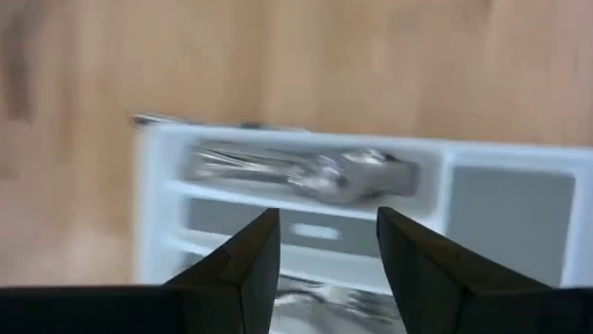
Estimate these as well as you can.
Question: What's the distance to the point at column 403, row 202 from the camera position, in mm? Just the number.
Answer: 239

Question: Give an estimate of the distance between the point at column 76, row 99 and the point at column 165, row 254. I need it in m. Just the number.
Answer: 0.208

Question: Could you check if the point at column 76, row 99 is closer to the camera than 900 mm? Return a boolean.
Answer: True

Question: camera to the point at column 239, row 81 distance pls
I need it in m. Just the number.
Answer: 0.304

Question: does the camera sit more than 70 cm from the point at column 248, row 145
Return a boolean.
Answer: False

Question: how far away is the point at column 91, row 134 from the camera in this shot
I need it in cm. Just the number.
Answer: 34.8

